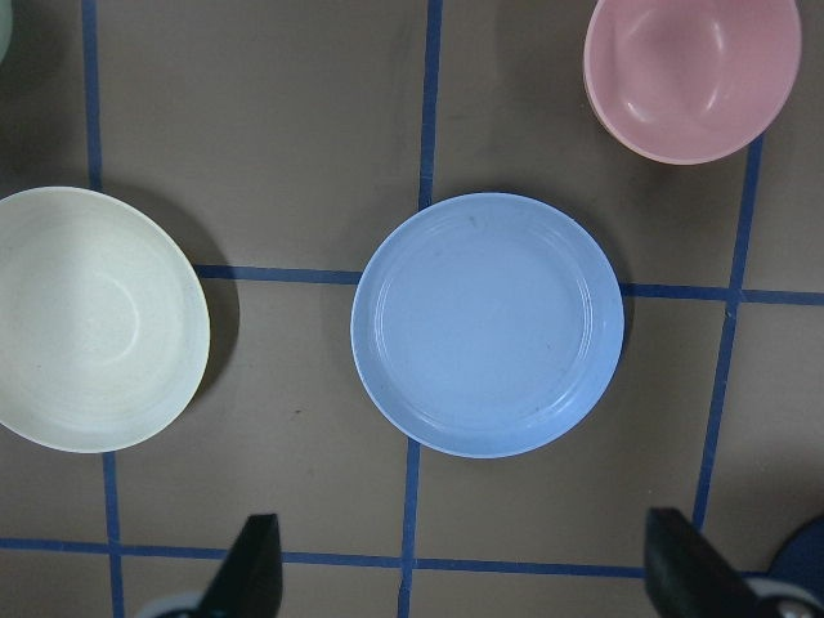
The planar move that aligns the end effector with the pink plate at pixel x=688, y=77 is 18.0cm right and 19.6cm up.
